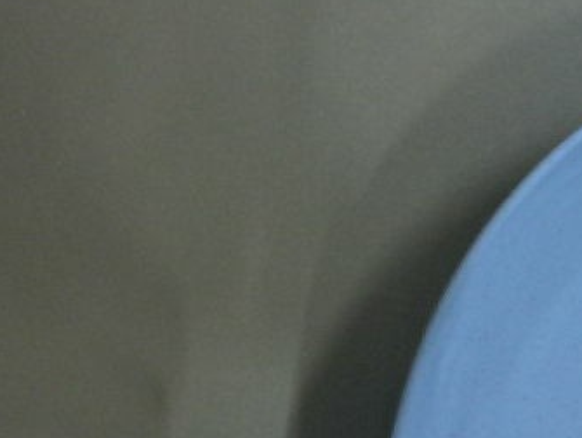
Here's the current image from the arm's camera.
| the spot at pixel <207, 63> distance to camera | 7.3 in |
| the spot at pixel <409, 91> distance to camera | 7.6 in |
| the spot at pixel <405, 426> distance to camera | 7.3 in |
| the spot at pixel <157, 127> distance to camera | 7.2 in |
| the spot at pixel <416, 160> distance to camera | 7.7 in |
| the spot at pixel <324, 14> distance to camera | 7.4 in |
